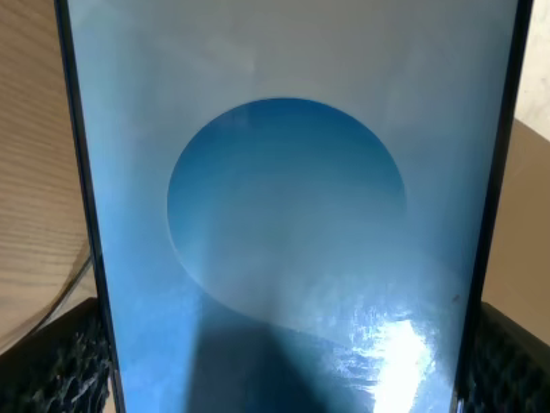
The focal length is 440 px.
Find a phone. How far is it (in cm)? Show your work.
Location: (293, 57)
Edge pixels: (80, 170), (502, 170)
Size in the image = 502 - 80 = 422 px
Real size: about 7.4 cm
Distance = focal length * real size / size in the image = 440 * 7.4 / 422 = 7.7 cm
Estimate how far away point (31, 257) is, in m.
0.266
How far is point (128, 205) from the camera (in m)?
0.080
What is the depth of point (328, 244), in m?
0.080
